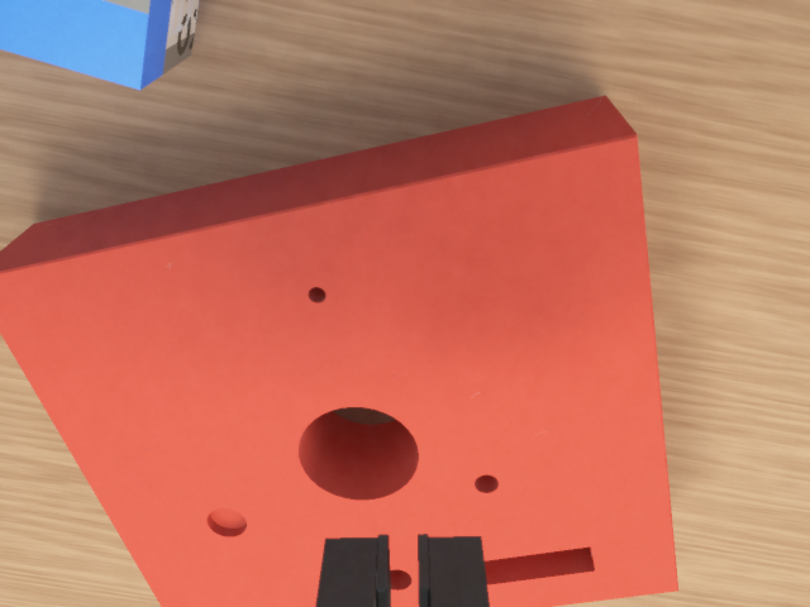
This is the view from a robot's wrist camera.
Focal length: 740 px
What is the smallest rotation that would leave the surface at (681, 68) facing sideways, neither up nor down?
90 degrees
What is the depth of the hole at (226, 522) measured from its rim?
0.3 cm
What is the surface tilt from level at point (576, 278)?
0 degrees
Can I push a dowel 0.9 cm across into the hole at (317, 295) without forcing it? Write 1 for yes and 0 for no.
0
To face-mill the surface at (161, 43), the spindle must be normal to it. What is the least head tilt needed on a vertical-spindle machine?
90 degrees
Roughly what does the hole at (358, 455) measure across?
3.1 cm
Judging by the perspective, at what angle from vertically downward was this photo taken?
29 degrees
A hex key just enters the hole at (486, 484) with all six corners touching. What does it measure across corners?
0.6 cm
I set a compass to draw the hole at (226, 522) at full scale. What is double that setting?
1.1 cm
